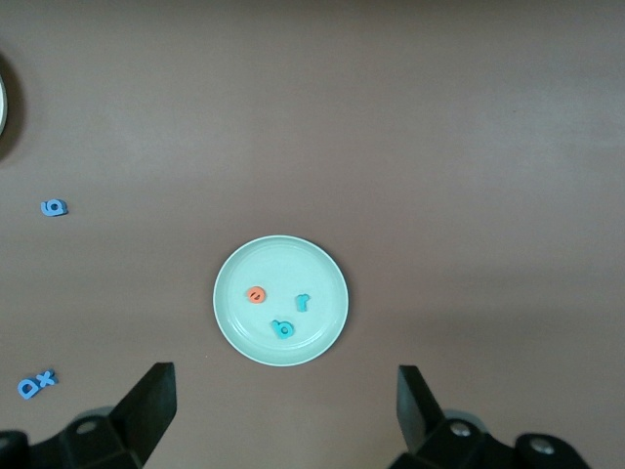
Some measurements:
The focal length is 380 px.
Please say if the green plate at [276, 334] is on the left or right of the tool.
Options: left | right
left
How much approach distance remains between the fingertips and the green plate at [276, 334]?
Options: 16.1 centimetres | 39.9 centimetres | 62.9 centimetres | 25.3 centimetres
39.9 centimetres
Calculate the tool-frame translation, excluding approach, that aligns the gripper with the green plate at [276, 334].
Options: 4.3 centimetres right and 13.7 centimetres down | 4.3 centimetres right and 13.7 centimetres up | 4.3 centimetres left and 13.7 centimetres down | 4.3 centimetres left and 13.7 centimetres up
4.3 centimetres left and 13.7 centimetres down
